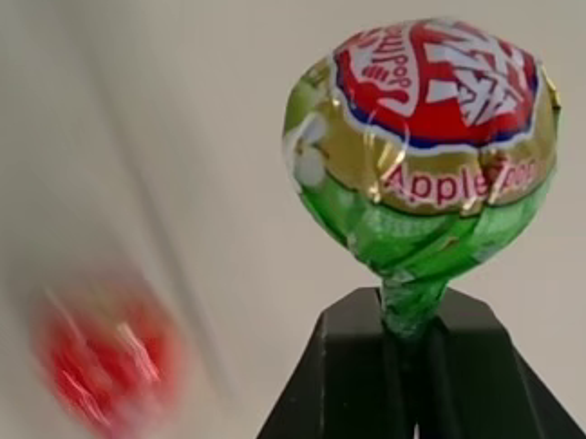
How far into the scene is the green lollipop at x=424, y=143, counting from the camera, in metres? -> Approx. 0.068 m.
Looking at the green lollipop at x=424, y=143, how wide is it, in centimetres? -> Approx. 2.8 cm.
